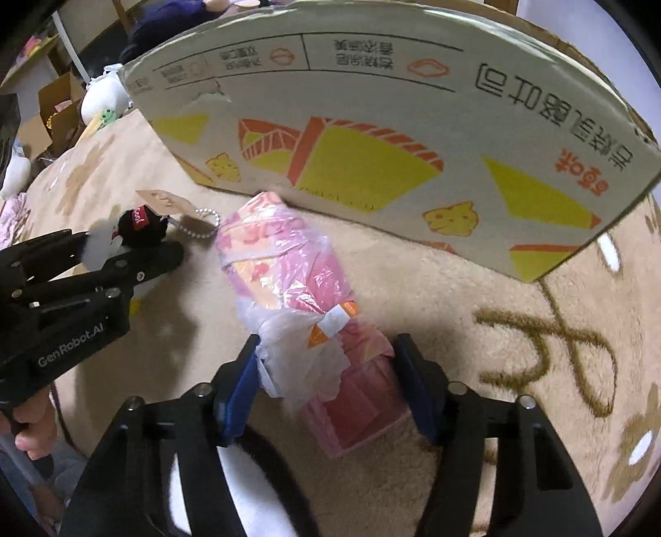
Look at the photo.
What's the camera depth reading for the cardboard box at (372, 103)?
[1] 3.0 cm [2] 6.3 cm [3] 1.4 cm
2
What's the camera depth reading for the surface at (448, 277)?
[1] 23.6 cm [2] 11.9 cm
2
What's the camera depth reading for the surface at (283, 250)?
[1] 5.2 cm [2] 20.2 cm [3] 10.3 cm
3
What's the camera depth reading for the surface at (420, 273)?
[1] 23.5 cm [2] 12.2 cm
2
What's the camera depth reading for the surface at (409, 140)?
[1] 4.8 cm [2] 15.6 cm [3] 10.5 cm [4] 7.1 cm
4
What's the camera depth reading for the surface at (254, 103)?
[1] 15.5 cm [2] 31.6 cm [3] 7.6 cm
3
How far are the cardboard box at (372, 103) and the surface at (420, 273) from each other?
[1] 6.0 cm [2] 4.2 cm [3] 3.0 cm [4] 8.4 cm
4
